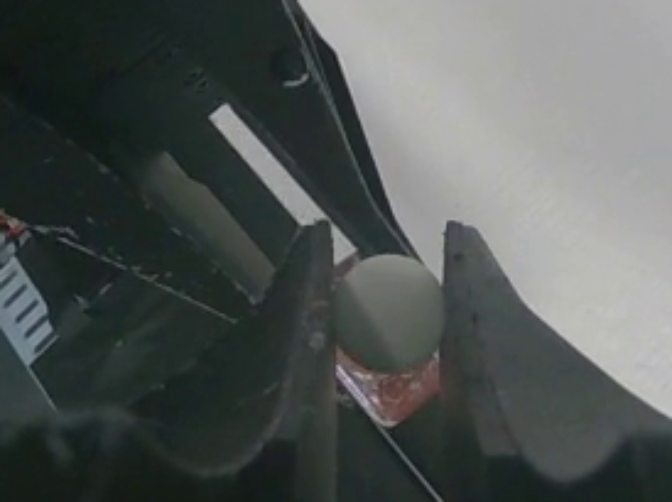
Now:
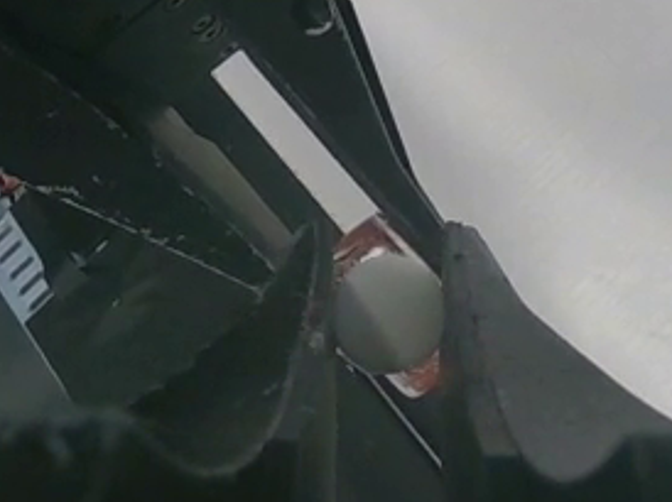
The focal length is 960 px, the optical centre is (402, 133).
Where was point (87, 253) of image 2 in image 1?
[90, 296]
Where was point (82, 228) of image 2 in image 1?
[85, 273]
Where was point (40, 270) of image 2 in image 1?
[45, 313]
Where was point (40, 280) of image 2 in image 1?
[45, 323]
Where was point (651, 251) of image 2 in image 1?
[637, 285]
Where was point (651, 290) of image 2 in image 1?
[638, 323]
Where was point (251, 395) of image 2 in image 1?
on the gripper
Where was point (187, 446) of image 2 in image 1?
on the gripper
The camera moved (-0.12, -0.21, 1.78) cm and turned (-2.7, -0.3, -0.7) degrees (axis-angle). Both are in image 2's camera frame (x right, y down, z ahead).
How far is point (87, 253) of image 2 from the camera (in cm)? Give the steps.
Match in image 1: (90, 296)
Lens distortion: small
Corrected for the turn = (90, 296) rotated by (2.7, 0.3, 0.7) degrees = (96, 246)
Shift in x = 96 - 87 = 9 px, too small to triangulate
Depth: about 50.9 cm
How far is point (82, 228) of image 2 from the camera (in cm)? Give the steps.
Match in image 1: (85, 273)
Lens distortion: small
Corrected for the turn = (85, 273) rotated by (2.7, 0.3, 0.7) degrees = (91, 223)
Shift in x = 91 - 82 = 9 px, too small to triangulate
Depth: about 51.4 cm
